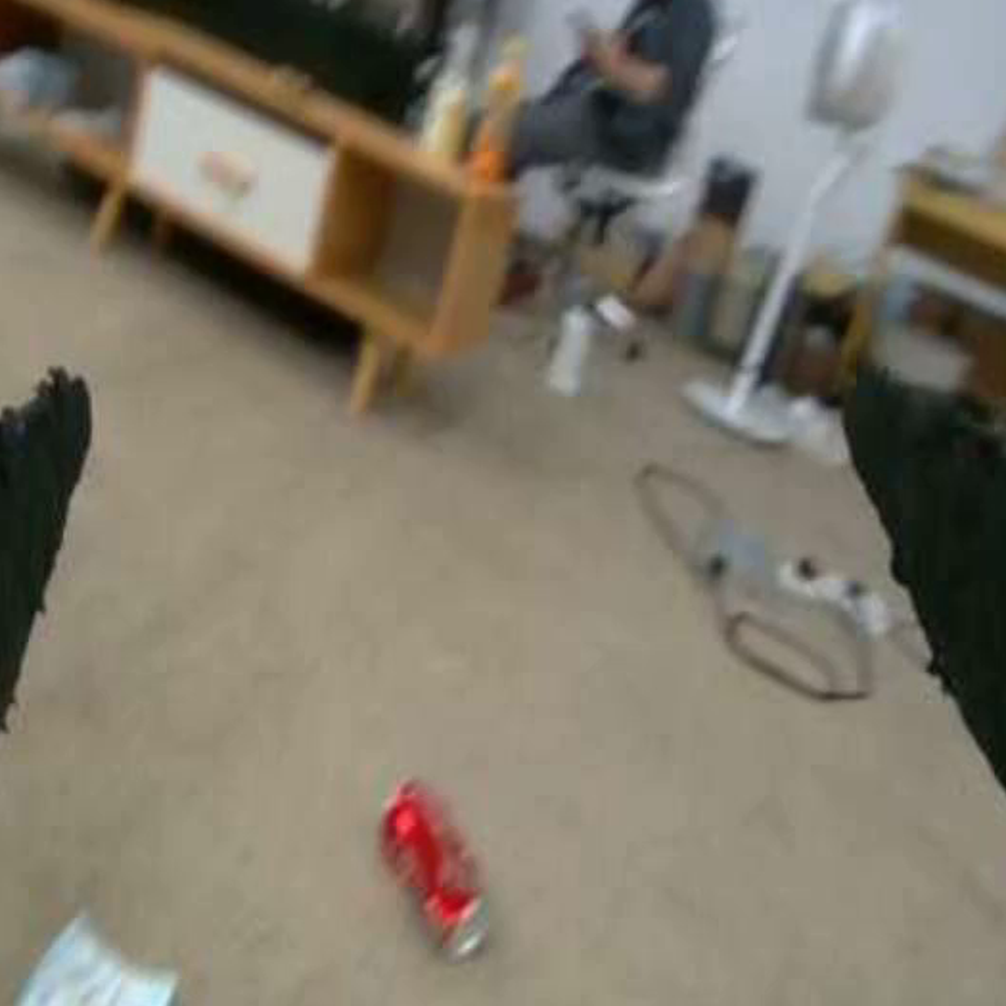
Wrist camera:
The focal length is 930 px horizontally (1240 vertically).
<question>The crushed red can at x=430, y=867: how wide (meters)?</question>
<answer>0.062 m</answer>
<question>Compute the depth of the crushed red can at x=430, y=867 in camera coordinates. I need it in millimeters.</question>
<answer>833 mm</answer>
